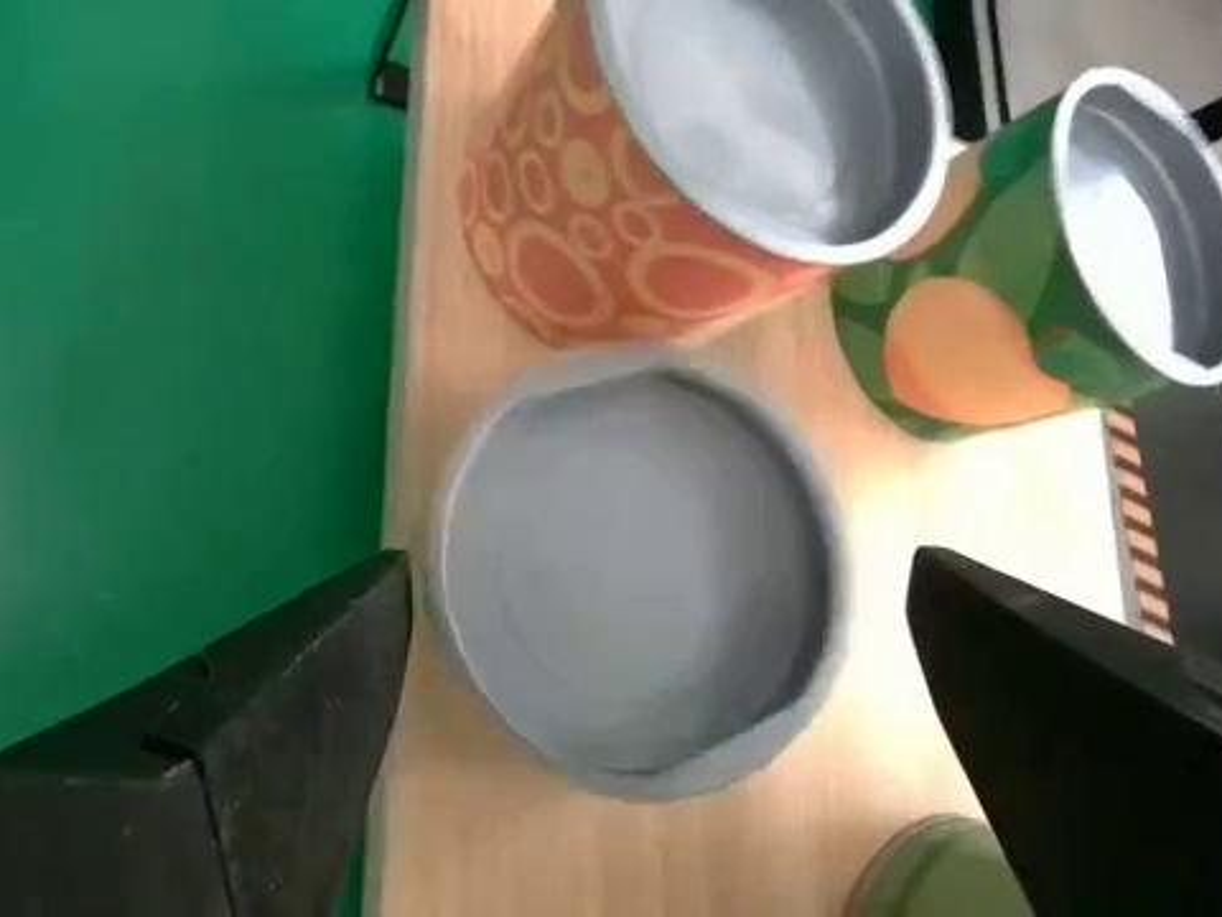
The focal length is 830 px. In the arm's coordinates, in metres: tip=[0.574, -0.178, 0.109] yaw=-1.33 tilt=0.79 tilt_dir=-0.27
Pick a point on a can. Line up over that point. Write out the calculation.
Can: pixel (1062, 301)
Spot straight below the gripper: (623, 611)
Error right in the picture ≈ 0.072 m
Error up in the picture ≈ 0.055 m
Picture right, in the arm's axes = (cos(yaw), sin(yaw)) = (cos(-1.33), sin(-1.33)) = (0.238, -0.971)
Picture up, in the arm's axes = (-sin(yaw), cos(yaw)) = (0.971, 0.238)
Move = error right · picture right + error up · picture up = 0.072 · (0.238, -0.971) + 0.055 · (0.971, 0.238) = (0.071, -0.057) m
New position = tip + move = (0.574, -0.178) + (0.071, -0.057) = (0.645, -0.235) m
Length of the move = √(0.071² + (-0.057)²) = 0.091 m
Lined up to begin with (within 0.02 m)? 0.091 ≥ 0.02, so no
